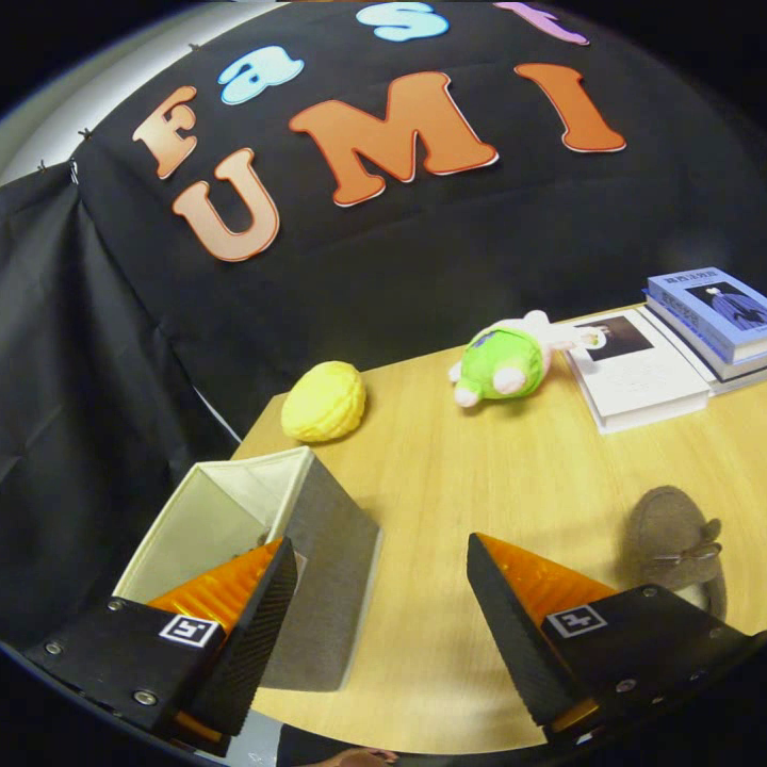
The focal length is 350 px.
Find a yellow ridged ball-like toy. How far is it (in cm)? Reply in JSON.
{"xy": [323, 402], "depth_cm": 57.4}
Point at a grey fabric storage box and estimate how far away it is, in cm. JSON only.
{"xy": [314, 554], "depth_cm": 27.6}
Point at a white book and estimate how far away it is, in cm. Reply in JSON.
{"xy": [637, 373], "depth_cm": 37.8}
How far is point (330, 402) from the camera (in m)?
0.575
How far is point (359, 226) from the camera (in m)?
0.668
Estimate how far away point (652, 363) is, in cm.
37.5
